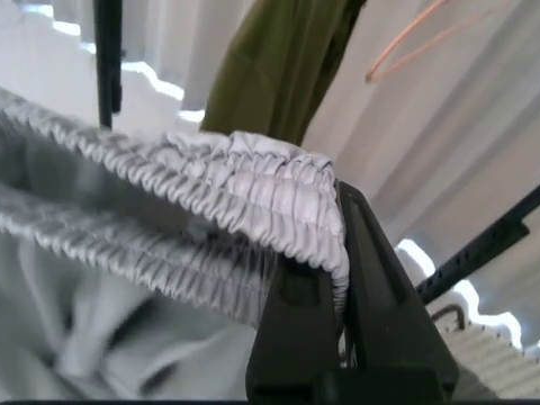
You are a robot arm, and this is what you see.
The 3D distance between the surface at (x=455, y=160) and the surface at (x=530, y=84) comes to 28.9 cm.
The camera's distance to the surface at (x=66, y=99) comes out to 138.9 cm.
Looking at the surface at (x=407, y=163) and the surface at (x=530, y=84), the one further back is the surface at (x=407, y=163).
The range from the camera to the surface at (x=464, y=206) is 117.8 cm.
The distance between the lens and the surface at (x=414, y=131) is 111.9 cm.
